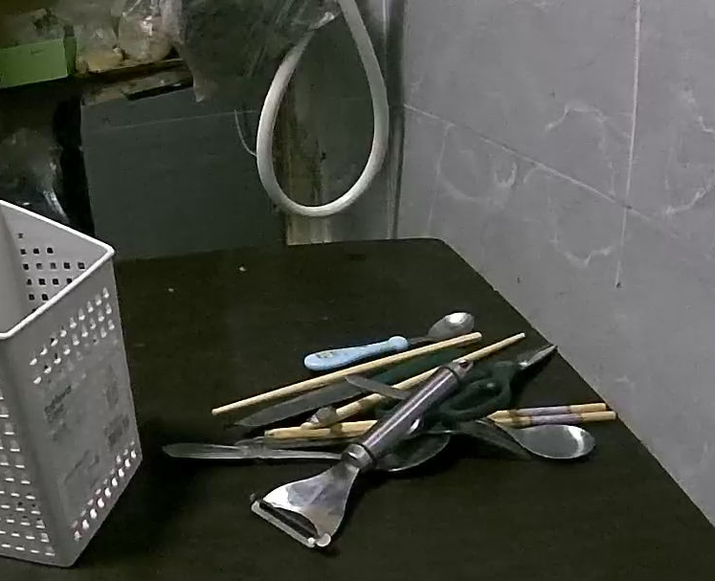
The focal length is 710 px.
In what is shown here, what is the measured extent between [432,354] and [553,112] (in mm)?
233

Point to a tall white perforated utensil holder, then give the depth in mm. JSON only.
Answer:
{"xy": [13, 392], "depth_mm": 308}

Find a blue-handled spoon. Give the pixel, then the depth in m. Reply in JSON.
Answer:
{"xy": [364, 350], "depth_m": 0.581}

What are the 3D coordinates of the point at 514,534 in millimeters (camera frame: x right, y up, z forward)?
(93, -138, 388)

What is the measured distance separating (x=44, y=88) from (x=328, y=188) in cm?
141.3

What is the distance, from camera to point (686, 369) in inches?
16.93

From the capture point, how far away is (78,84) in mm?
2077

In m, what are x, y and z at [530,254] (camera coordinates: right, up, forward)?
(0.161, 0.038, 0.653)

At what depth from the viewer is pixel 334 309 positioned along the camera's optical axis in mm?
683

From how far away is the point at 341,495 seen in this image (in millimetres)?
406

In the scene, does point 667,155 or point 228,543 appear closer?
point 228,543

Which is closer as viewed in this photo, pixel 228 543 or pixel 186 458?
pixel 228 543

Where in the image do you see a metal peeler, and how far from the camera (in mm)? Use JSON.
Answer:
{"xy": [320, 492], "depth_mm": 411}

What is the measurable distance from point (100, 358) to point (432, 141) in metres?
0.618

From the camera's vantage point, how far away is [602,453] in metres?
0.467

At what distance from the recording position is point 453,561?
36.7 cm

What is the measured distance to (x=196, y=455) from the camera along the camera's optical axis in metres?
0.448

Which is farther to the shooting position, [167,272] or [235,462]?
[167,272]

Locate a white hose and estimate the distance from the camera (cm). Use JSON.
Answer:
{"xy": [378, 96], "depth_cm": 95.8}

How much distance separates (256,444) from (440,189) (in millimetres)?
514

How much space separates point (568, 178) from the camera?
571mm
